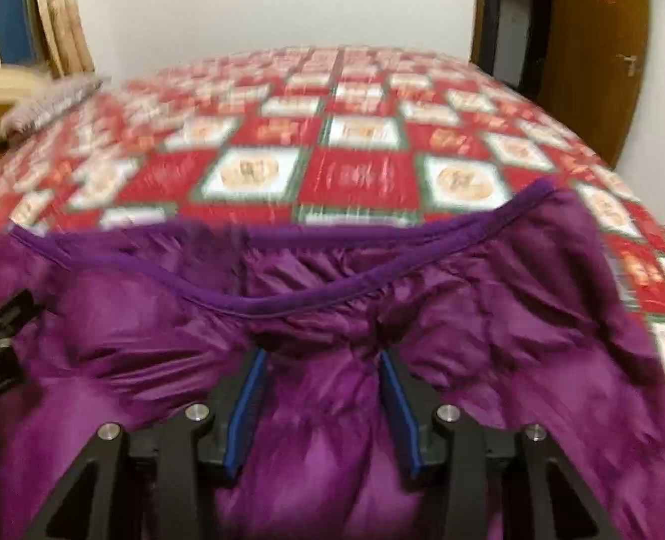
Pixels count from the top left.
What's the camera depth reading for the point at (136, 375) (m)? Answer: 0.11 m.
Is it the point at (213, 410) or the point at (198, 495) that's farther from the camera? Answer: The point at (213, 410).
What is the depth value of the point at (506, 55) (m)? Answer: 2.61 m.
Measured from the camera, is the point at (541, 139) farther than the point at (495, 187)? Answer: Yep.
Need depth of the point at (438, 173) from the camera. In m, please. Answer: 0.26 m.
